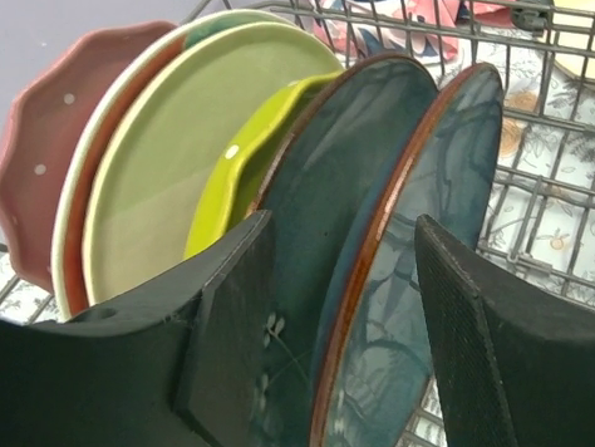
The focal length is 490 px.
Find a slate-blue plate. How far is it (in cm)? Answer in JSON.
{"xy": [360, 122], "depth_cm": 21.1}
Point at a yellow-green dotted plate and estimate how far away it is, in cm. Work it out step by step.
Pixel: (168, 143)
Opposite edges: (84, 270), (285, 25)
Apparent span = √((285 - 84)² + (270 - 25)²) = 317 px
Physical span ≈ 15.3 cm
Depth = focal length · physical span / apparent span = 490 · 15.3 / 317 = 23.6 cm
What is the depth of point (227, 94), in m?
0.246
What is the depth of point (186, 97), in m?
0.226
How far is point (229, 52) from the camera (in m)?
0.240
